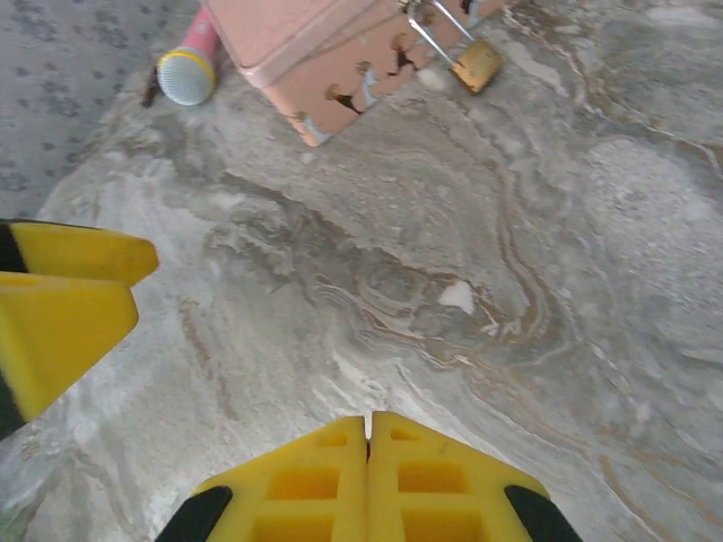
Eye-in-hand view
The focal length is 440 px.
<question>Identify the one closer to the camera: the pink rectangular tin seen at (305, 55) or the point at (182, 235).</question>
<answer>pink rectangular tin seen at (305, 55)</answer>
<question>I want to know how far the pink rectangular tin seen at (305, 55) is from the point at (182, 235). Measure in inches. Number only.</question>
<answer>7.5</answer>
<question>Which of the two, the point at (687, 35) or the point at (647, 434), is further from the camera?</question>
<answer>point at (687, 35)</answer>
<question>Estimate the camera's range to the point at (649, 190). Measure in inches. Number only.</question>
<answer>9.2</answer>
